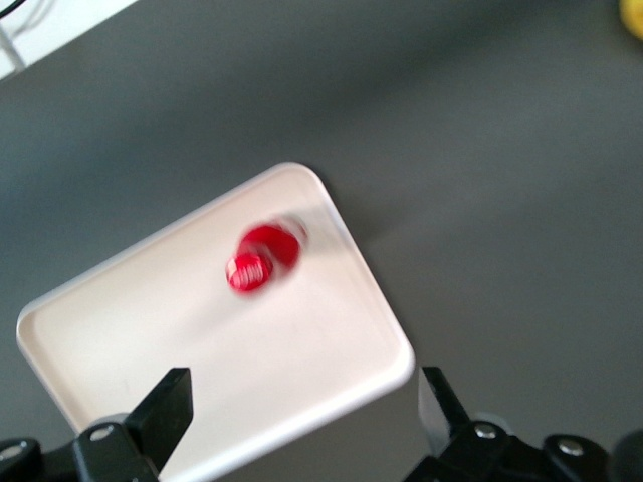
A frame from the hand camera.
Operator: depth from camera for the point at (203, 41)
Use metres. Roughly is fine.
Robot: Approximately 0.38 metres
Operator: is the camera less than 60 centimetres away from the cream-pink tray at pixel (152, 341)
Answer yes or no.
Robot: Yes
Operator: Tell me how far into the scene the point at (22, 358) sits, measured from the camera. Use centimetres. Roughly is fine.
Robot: Approximately 41 centimetres
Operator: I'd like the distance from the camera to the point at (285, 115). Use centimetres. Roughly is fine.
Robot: Approximately 39 centimetres
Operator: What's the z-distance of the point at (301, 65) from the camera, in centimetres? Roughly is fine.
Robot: Approximately 38 centimetres
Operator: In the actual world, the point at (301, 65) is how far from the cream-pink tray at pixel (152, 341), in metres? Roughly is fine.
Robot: Approximately 0.32 metres
